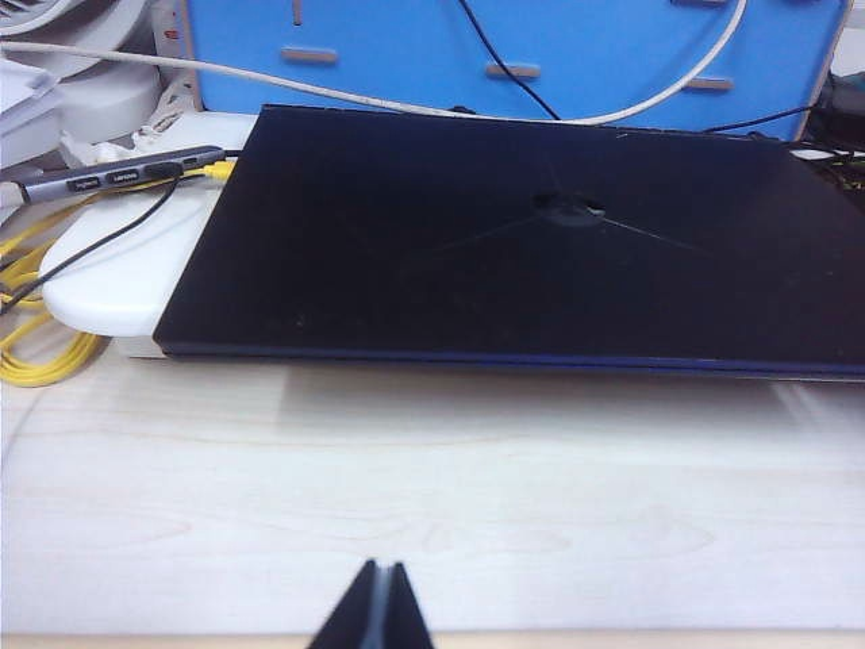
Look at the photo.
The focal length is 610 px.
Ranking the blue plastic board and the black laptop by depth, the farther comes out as the blue plastic board.
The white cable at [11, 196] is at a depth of 31.8cm.
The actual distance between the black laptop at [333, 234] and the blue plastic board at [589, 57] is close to 29.1cm.
